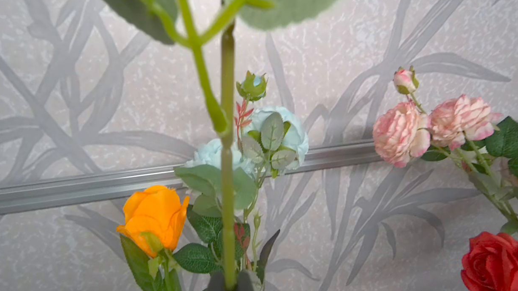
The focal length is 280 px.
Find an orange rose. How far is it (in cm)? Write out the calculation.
Position in the image: (153, 208)
Endpoints: (124, 210), (181, 230)
Apparent size = sqrt((181 - 124)^2 + (230 - 210)^2) = 60 px
Physical size: about 5.9 cm
Distance from the camera = focal length * physical size / apparent size = 280 * 5.9 / 60 = 27.5 cm
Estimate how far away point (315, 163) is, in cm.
49.4
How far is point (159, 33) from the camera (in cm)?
7.4
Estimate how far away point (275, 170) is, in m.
0.30
